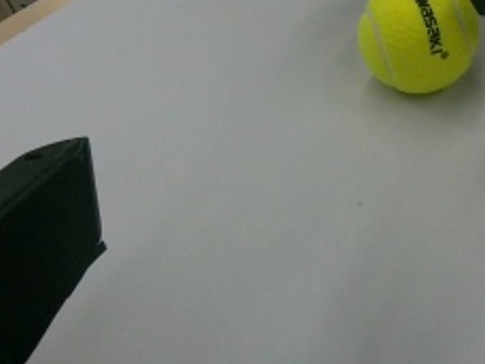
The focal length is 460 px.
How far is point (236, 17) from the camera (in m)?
0.389
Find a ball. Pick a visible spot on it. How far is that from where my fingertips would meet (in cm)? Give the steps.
Where the fingertips would meet: at (325, 144), depth ≈ 11.2 cm
Ball: at (420, 34), depth ≈ 23.5 cm
Ahead = object depth − fingertip depth = 23.5 − 11.2 = 12.3 cm
Right of the fingertips ≈ 6.1 cm
Down from the fingertips ≈ -4.9 cm
Distance = √(ahead² + right² + down²) = √(12.3² + 6.1² + (-4.9)²) = 14.6 cm
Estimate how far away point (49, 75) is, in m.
0.359
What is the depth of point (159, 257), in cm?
21.8
